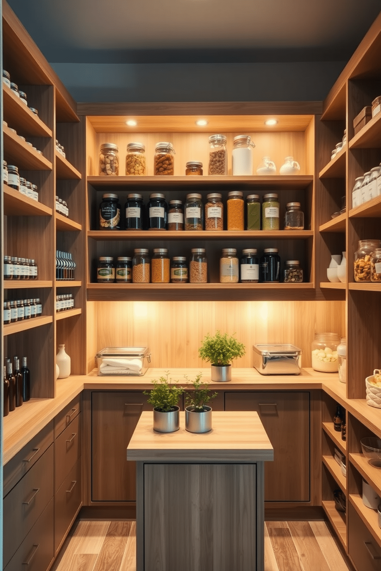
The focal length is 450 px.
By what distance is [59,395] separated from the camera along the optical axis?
7.89 feet

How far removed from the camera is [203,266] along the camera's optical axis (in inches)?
116

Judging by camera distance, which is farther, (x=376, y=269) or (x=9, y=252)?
(x=9, y=252)

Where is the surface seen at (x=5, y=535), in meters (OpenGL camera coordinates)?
(-0.67, -0.90, -1.60)

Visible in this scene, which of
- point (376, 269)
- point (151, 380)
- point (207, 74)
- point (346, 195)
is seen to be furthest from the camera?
point (207, 74)

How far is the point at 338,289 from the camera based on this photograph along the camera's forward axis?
9.29 ft

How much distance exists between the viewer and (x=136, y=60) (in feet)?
10.4

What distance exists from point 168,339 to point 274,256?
96cm

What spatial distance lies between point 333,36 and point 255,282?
1.66 meters

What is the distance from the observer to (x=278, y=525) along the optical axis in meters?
2.71

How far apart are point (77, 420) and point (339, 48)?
2.95 meters

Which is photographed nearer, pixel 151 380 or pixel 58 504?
pixel 58 504

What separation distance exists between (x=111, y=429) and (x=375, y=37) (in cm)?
247

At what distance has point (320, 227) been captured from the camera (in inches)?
111

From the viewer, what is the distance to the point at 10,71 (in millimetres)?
2252

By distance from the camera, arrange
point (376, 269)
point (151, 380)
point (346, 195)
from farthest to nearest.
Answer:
point (151, 380) → point (346, 195) → point (376, 269)

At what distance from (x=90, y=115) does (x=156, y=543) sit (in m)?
2.45

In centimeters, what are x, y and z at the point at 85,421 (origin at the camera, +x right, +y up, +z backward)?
(-65, -84, -274)

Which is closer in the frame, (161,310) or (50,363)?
(50,363)

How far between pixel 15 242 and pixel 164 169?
3.53ft

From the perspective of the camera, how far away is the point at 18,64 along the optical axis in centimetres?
216

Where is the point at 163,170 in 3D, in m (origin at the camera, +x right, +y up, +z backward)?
(-0.18, 0.76, -2.93)

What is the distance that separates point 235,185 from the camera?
9.98 feet
